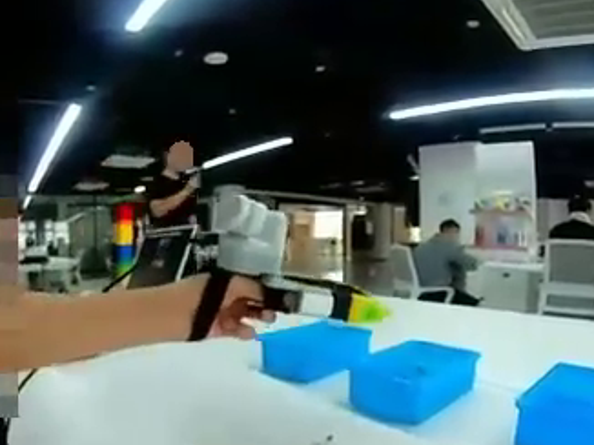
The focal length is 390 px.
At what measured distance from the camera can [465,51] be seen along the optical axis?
9.347 ft

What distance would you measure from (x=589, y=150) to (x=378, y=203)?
3.26m

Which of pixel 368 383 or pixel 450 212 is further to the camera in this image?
pixel 450 212

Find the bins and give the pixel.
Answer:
[414,380]

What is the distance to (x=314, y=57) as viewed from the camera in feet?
10.87

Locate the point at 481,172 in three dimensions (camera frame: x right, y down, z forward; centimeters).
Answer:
(210.7, -64.2, 407.1)

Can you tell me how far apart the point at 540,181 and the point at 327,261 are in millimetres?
3240

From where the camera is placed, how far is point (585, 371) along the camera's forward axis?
37.1 cm

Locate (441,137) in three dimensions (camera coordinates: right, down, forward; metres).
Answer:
(1.949, -1.217, 4.951)

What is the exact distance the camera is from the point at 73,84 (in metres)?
3.36

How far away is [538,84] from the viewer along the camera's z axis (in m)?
3.07

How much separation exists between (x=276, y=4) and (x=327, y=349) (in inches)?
105.78

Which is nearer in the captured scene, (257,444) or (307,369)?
(257,444)

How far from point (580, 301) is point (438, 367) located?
7.690 ft

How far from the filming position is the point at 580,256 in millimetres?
2091

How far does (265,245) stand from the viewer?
1.261 feet

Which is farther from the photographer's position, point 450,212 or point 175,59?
point 450,212

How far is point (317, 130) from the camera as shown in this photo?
195.81 inches
